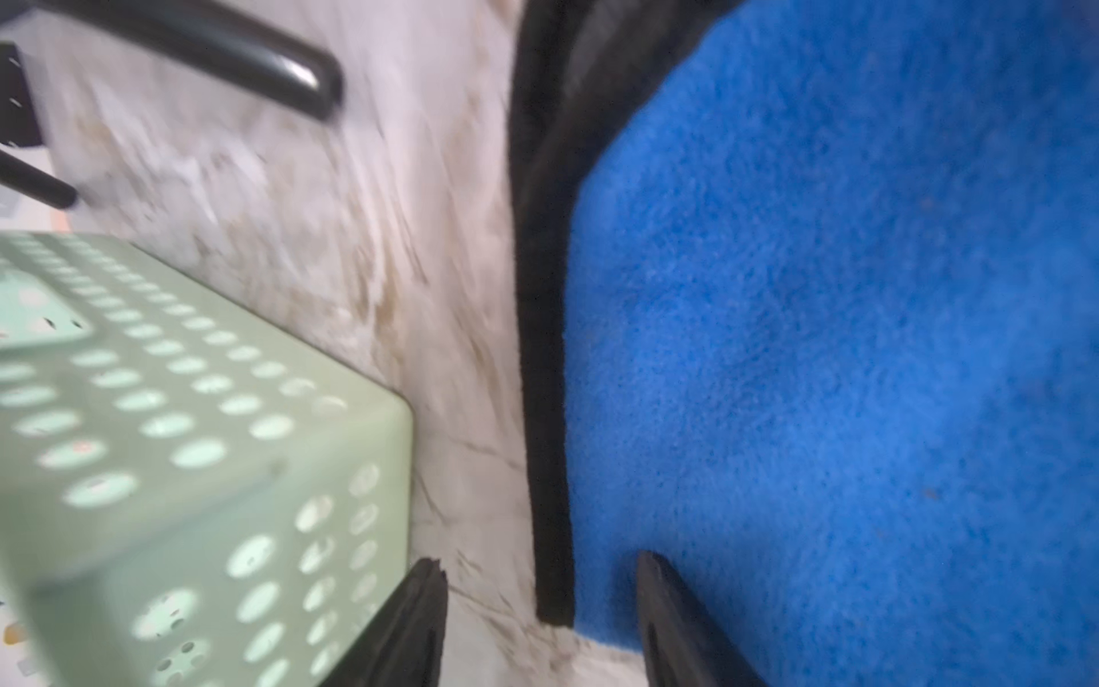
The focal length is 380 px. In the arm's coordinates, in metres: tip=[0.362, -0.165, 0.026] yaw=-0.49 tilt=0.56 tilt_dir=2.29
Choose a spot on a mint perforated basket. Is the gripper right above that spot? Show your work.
Mint perforated basket: pixel (179, 415)
Going straight down, the gripper lands at: (567, 537)
Offset right in the picture ~ -0.084 m
Offset up in the picture ~ 0.034 m
Picture right, in the arm's axes = (cos(yaw), sin(yaw)) = (cos(-0.49), sin(-0.49)) = (0.882, -0.471)
Picture up, in the arm's axes = (-sin(yaw), cos(yaw)) = (0.471, 0.882)
Move = offset right * picture right + offset up * picture up = -0.084 * (0.882, -0.471) + 0.034 * (0.471, 0.882) = (-0.058, 0.070) m
New position = tip + move = (0.362, -0.165) + (-0.058, 0.070) = (0.304, -0.095) m
Distance to move = sqrt((-0.058)**2 + 0.070**2) = 0.091 m
Lined up (within 0.02 m)? 0.091 >= 0.02, so no
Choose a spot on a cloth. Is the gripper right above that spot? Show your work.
Cloth: pixel (832, 297)
Going straight down, the gripper lands at: (567, 537)
Offset right in the picture ~ 0.049 m
Offset up in the picture ~ 0.065 m
Picture right, in the arm's axes = (cos(yaw), sin(yaw)) = (cos(-0.49), sin(-0.49)) = (0.882, -0.471)
Picture up, in the arm's axes = (-sin(yaw), cos(yaw)) = (0.471, 0.882)
Move = offset right * picture right + offset up * picture up = 0.049 * (0.882, -0.471) + 0.065 * (0.471, 0.882) = (0.074, 0.034) m
New position = tip + move = (0.362, -0.165) + (0.074, 0.034) = (0.436, -0.131) m
Distance to move = sqrt(0.074**2 + 0.034**2) = 0.081 m
Lined up (within 0.02 m)? 0.081 >= 0.02, so no
